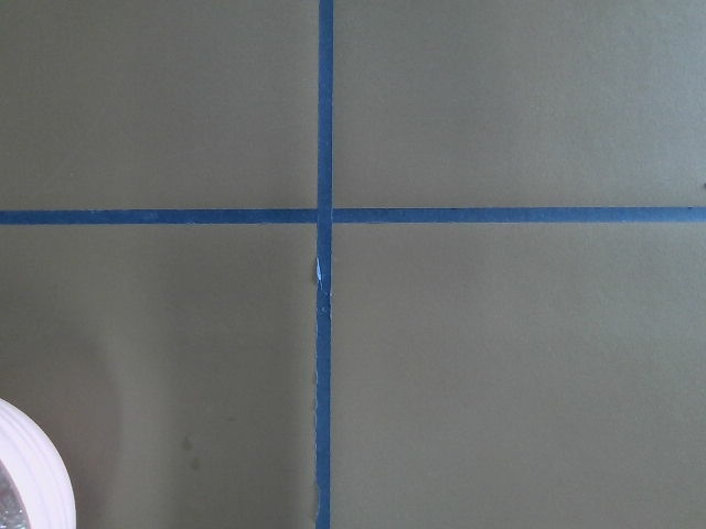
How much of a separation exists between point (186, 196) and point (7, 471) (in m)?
0.191

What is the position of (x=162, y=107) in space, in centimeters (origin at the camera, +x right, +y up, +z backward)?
(-13.5, 11.0, -35.9)

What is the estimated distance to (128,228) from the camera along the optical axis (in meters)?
0.357

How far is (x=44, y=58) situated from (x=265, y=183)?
183 millimetres

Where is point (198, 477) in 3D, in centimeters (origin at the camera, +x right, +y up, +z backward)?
(-10.7, -14.8, -35.0)

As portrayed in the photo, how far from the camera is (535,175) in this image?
13.87 inches

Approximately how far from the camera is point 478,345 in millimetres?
349

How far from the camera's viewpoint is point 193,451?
0.351 metres

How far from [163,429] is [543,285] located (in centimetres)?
27.9

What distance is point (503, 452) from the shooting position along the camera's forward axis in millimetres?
347

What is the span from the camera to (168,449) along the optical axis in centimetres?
35.1

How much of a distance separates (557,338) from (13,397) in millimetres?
378

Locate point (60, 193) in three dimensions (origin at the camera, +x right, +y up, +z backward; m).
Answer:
(-0.207, 0.049, -0.359)

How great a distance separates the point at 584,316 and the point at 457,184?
12.5 cm

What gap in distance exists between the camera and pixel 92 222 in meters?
0.358

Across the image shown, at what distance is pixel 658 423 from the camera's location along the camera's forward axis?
13.61 inches

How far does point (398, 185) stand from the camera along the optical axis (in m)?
0.354

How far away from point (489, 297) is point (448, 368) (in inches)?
2.23
